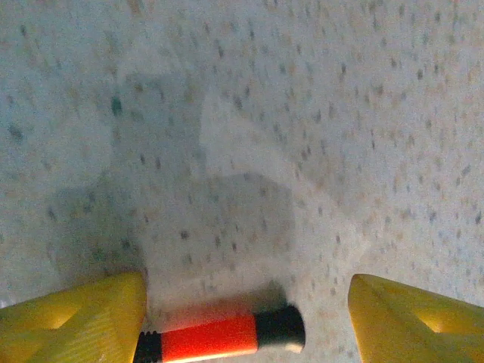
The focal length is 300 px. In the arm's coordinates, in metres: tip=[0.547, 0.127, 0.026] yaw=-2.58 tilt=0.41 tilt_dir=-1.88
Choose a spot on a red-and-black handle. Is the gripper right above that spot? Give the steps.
Red-and-black handle: at (220, 337)
Where the gripper would land: (235, 271)
Error right in the picture ≈ -0.008 m
Error up in the picture ≈ -0.018 m
Picture right, in the arm's axes = (cos(yaw), sin(yaw)) = (cos(-2.58), sin(-2.58)) = (-0.846, -0.533)
Picture up, in the arm's axes = (-sin(yaw), cos(yaw)) = (0.533, -0.846)
Move = error right · picture right + error up · picture up = -0.008 · (-0.846, -0.533) + (-0.018) · (0.533, -0.846) = (-0.003, 0.019) m
Goal = tip + move = (0.547, 0.127) + (-0.003, 0.019) = (0.544, 0.146) m
Distance to move = √((-0.003)² + 0.019²) = 0.019 m
Lined up (within 0.02 m)? 0.019 < 0.02, so yes
